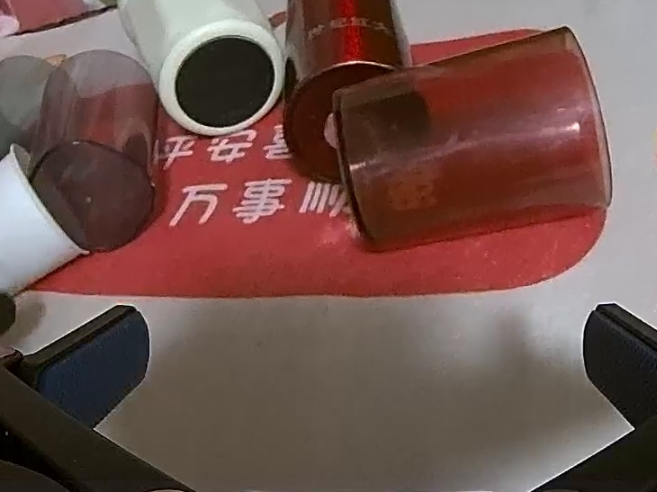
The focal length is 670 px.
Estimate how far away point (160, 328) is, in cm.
26.2
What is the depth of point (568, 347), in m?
0.205
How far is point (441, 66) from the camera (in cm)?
23.4
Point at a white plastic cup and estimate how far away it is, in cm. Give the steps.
Position in the image: (199, 28)
Opposite edges: (142, 59), (258, 3)
Size in the image = sqrt((258 - 142)^2 + (59 - 3)^2) = 129 px
Real size ≈ 6.7 cm
Distance from the camera = focal length * real size / size in the image = 670 * 6.7 / 129 = 34.8 cm
